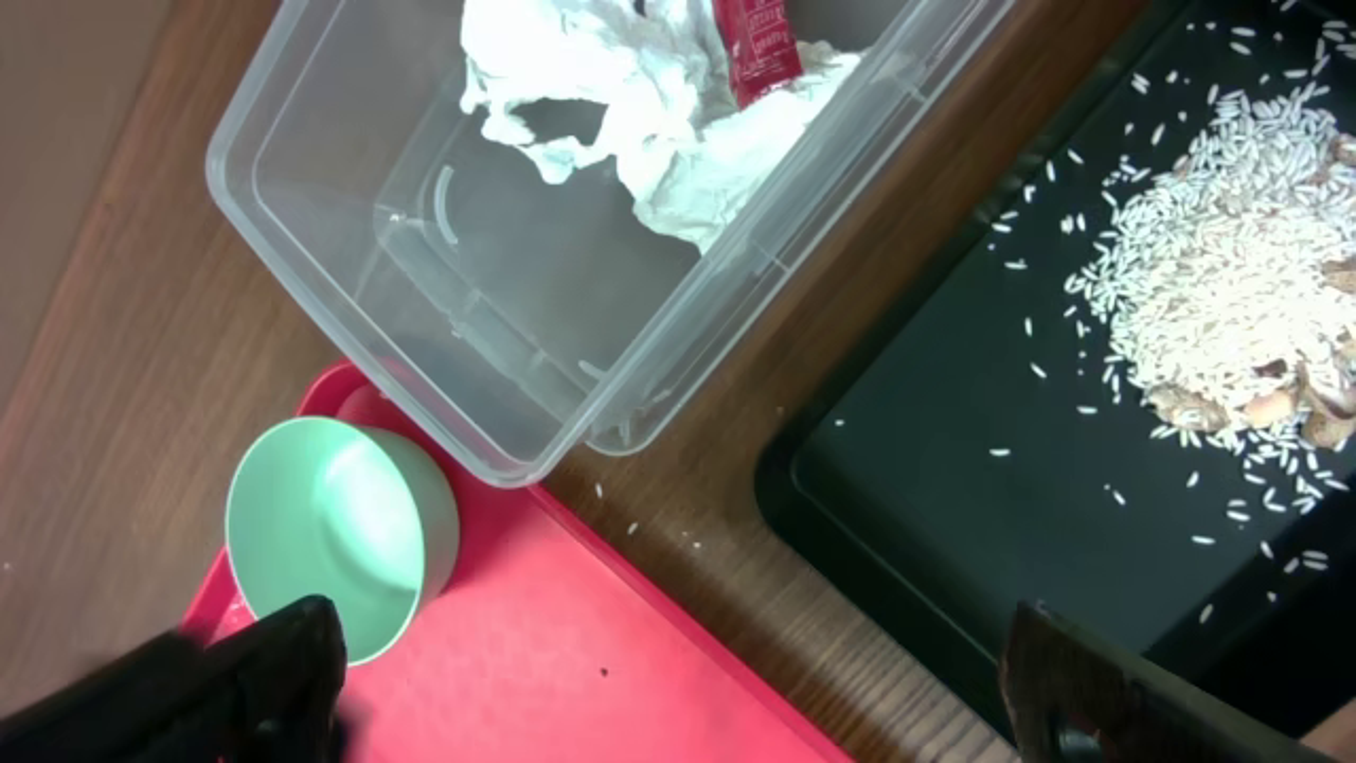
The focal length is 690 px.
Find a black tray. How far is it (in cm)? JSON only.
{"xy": [948, 530], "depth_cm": 27.9}
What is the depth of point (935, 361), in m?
0.277
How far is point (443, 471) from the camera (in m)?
0.352
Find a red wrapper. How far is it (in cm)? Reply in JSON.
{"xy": [751, 77], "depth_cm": 25.7}
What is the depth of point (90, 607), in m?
0.450
